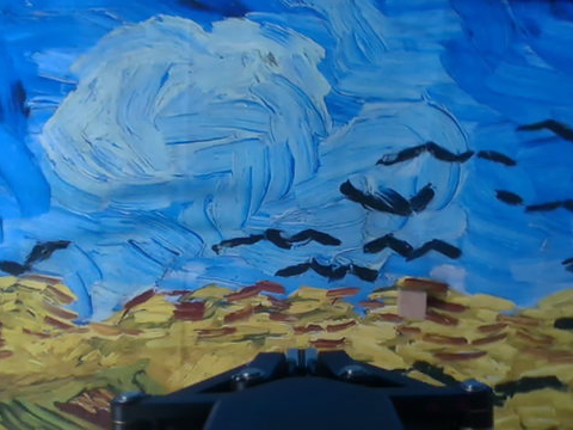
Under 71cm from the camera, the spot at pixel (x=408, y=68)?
Yes.
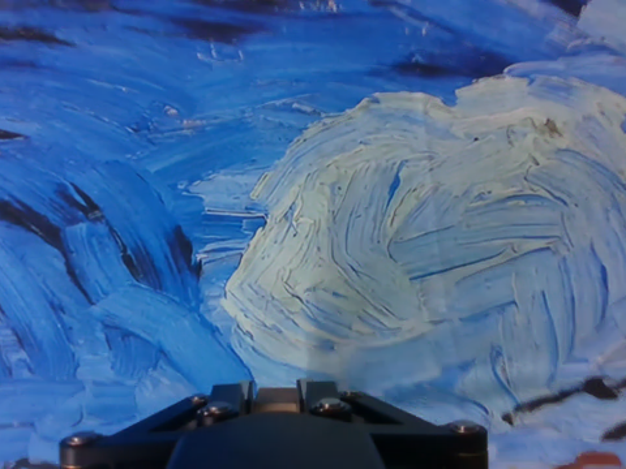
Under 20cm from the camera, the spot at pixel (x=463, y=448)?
Yes.
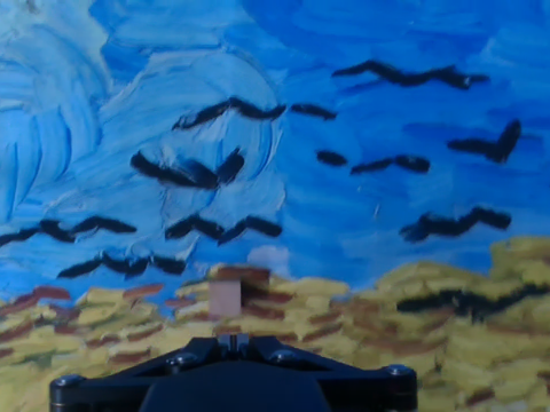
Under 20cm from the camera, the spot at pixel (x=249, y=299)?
No.
